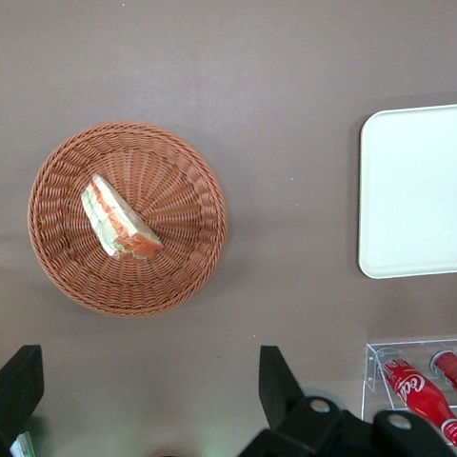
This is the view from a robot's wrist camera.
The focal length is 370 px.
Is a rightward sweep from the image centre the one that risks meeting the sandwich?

no

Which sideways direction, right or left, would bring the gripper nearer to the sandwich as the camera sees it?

left

